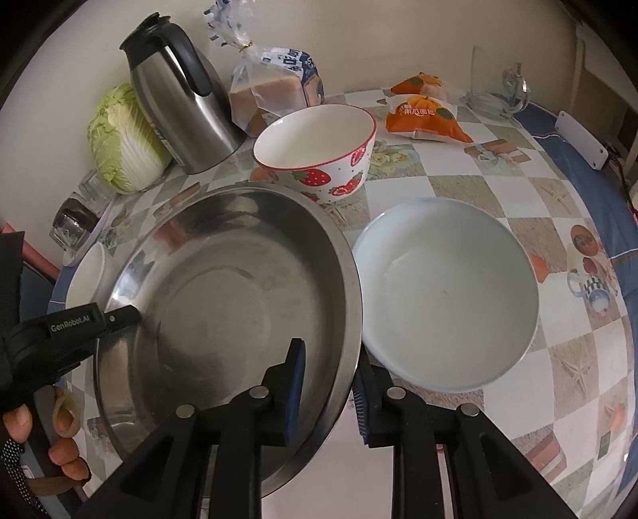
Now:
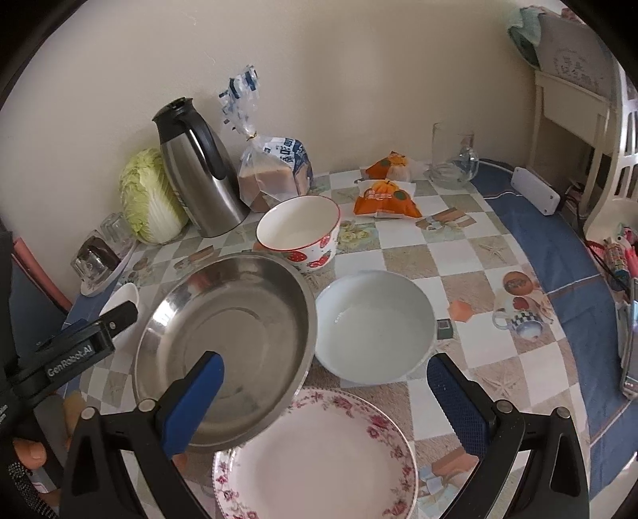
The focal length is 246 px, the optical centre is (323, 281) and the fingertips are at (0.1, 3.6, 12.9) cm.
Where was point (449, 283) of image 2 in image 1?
[518, 228]
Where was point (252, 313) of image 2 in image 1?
[244, 273]
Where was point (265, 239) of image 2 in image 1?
[268, 157]
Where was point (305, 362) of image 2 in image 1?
[350, 353]
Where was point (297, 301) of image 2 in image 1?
[311, 250]
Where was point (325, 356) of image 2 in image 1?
[371, 334]
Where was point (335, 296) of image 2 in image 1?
[384, 236]
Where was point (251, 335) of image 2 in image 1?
[245, 306]
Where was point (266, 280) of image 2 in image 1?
[263, 222]
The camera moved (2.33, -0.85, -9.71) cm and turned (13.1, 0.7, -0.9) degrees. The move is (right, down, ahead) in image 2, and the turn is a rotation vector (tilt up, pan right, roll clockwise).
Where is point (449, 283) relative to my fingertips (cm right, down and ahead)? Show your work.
Match in image 1: (518, 228)
Lens distortion: too large to triangulate
Depth ~ 27.8 cm
Right of the camera ~ 15.8 cm
Down from the camera ~ 0.3 cm
From the fingertips = (right, down, depth) - fingertips = (15.8, 0.3, 27.8) - (0.1, 3.6, 12.9) = (15.7, -3.3, 14.9) cm
Between the fingers? no
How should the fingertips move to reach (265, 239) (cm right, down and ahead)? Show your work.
Match in image 1: (268, 157)
Lens distortion: too large to triangulate
Depth ~ 32.5 cm
Right of the camera ~ -7.9 cm
Down from the camera ~ -5.7 cm
From the fingertips = (right, down, depth) - fingertips = (-7.9, -5.7, 32.5) - (0.1, 3.6, 12.9) = (-8.0, -9.3, 19.6) cm
Between the fingers? no
